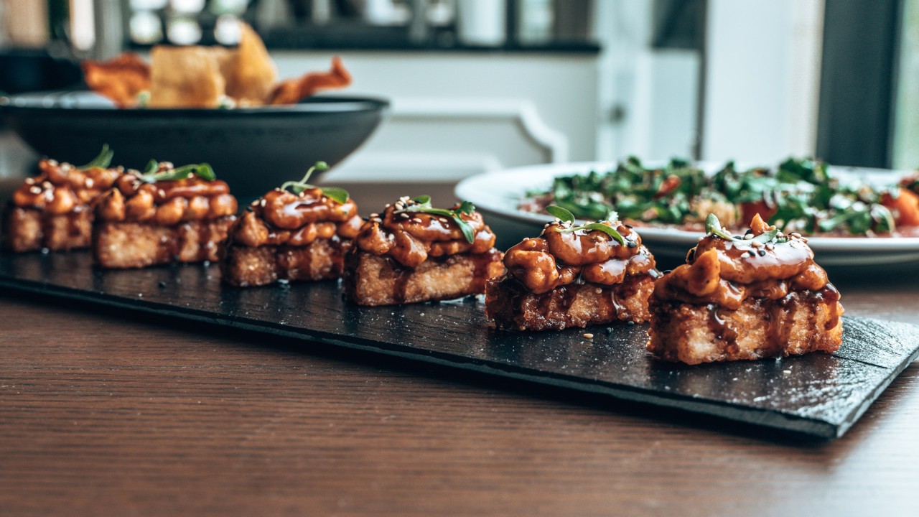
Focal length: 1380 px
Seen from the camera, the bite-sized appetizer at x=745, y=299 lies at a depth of 43.6 centimetres.
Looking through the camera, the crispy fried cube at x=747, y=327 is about 43.5 centimetres away.
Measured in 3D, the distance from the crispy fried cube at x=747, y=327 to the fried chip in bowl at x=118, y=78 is 47.5 centimetres.
